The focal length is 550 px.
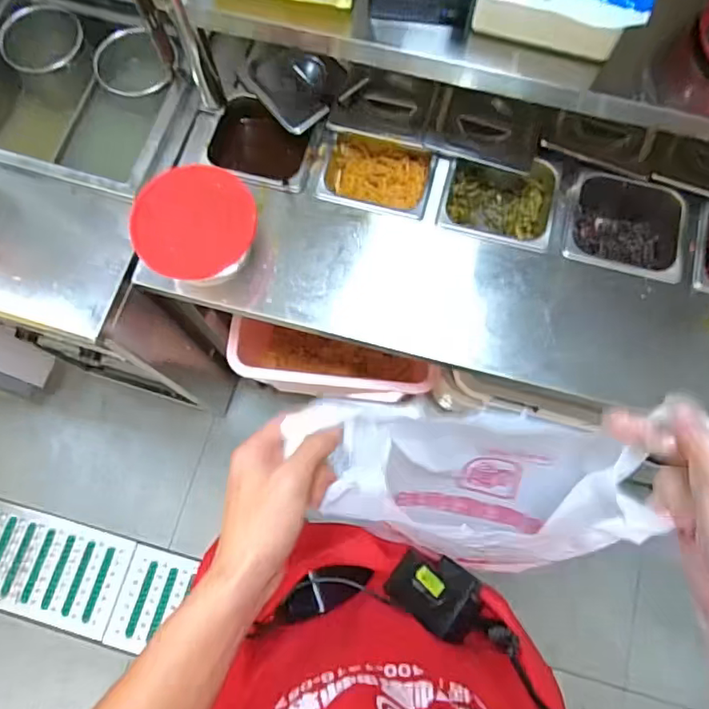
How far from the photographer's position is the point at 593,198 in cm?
87.7

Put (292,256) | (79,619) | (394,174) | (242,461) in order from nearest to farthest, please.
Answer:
(242,461) → (292,256) → (394,174) → (79,619)

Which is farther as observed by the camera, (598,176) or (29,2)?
(29,2)

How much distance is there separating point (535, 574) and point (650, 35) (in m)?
1.21

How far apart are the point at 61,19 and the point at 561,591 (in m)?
1.66

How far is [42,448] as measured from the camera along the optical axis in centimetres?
147.7

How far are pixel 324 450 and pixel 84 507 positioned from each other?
128.6cm

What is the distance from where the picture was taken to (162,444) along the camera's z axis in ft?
4.83

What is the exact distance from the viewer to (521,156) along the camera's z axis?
883 mm

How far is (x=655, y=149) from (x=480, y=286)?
354 mm

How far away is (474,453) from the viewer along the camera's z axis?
57.0 centimetres

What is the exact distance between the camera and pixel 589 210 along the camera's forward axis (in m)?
0.89

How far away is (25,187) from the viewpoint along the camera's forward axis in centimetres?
84.8

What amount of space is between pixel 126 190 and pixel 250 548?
2.140 feet

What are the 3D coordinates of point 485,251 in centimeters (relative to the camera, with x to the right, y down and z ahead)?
(18.7, -14.7, 79.4)

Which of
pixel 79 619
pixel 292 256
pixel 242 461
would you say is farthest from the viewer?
pixel 79 619

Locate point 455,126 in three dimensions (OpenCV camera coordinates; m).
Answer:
(0.158, -0.355, 0.864)

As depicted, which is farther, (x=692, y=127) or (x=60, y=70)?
(x=60, y=70)

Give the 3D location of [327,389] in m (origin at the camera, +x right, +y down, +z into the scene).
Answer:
(-0.064, 0.083, 1.322)

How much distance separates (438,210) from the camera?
2.731 feet

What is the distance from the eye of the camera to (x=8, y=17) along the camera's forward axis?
94.7cm

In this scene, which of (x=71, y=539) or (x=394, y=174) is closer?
(x=394, y=174)

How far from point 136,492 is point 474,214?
3.658ft
